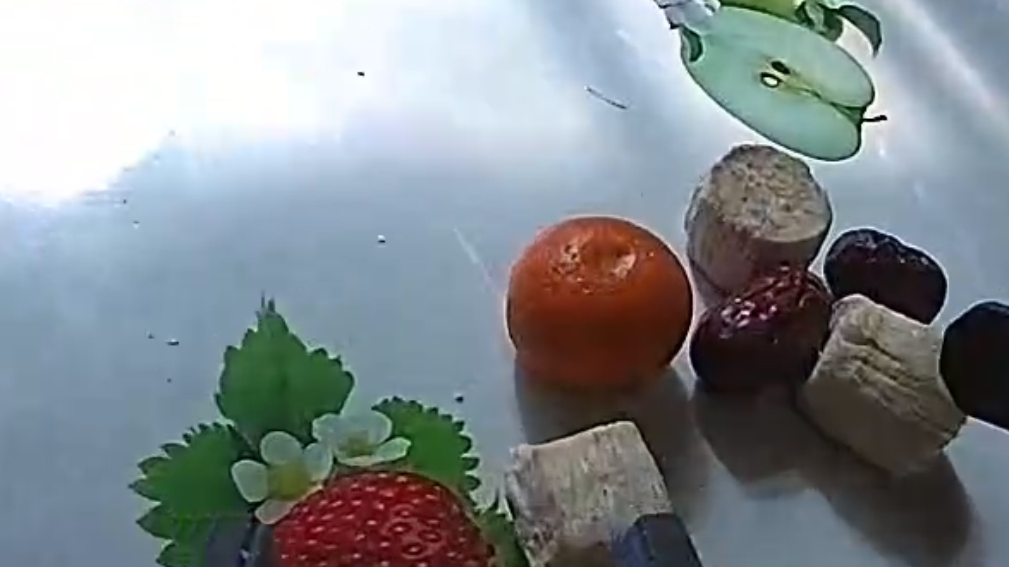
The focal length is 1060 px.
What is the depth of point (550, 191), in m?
0.216
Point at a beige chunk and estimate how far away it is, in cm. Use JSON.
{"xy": [573, 492], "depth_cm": 15.4}
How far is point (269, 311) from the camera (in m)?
0.186
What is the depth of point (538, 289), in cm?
17.6
